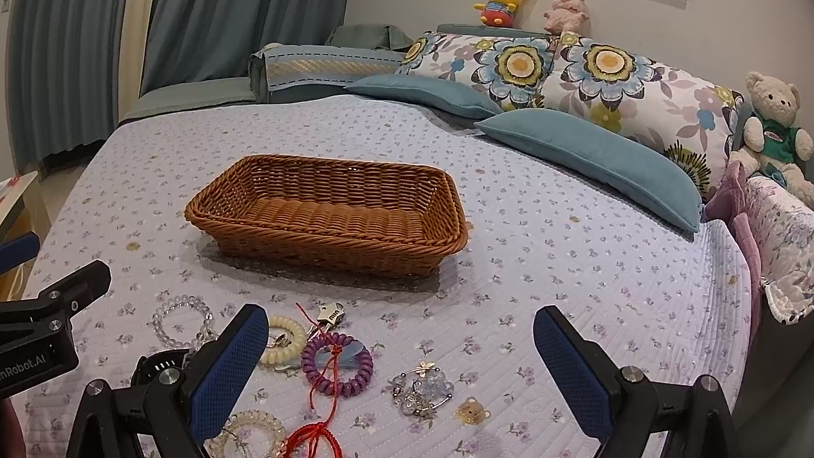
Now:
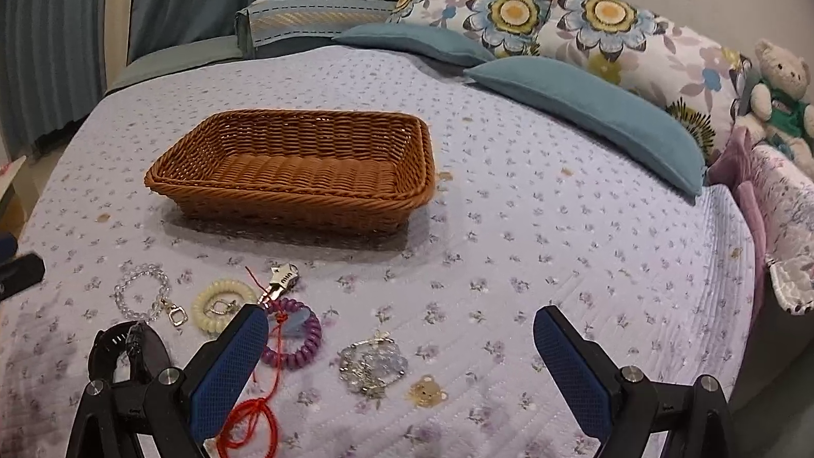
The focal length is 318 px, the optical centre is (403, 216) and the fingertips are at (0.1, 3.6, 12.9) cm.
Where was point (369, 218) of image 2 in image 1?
[409, 262]
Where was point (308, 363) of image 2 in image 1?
[362, 390]
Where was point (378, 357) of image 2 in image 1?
[427, 383]
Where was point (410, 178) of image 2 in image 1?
[441, 227]
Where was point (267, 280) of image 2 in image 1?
[314, 317]
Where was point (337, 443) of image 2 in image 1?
out of view
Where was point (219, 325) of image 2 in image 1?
[271, 357]
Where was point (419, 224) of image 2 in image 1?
[449, 269]
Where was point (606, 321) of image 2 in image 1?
[618, 347]
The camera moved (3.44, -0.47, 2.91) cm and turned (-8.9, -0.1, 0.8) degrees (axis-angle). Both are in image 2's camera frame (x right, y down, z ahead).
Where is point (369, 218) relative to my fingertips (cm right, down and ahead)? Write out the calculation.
Match in image 1: (409, 262)
Lens distortion: small
Without the rotation = (409, 262) rotated by (8.9, 0.1, -0.8) degrees = (410, 212)
Disparity in x = 410 − 369 = 41 px
Pixels from centre = 410 − 403 = 7 px
Depth = (focal length × move right − pixels from centre × move ahead) ÷ disparity = (318 × 3.44 − 7 × 2.91) ÷ 41 = (1093.92 − 20.37) ÷ 41 = 1073.55 ÷ 41 = 26.2 cm
Right of the camera = (x − centre x) × depth ÷ focal length = (369 − 403) × 26.2 ÷ 318 = -2.8 cm
Down from the camera = (y − centre y) × depth ÷ focal length = (218 − 216) × 26.2 ÷ 318 = 0.2 cm
Offset = (right, down, depth) − fingertips = (-2.8, 0.2, 26.2) − (0.1, 3.6, 12.9) = (-2.9, -3.4, 13.3) cm
Between the fingers? no
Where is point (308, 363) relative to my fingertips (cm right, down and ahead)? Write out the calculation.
Match in image 1: (362, 390)
Lens distortion: too large to triangulate
Depth by eye ≈ 18.3 cm
Right of the camera ≈ -6.1 cm
Down from the camera ≈ 9.5 cm
Offset = (right, down, depth) − fingertips = (-6.1, 9.5, 18.3) − (0.1, 3.6, 12.9) = (-6.2, 5.9, 5.4) cm
Between the fingers? no
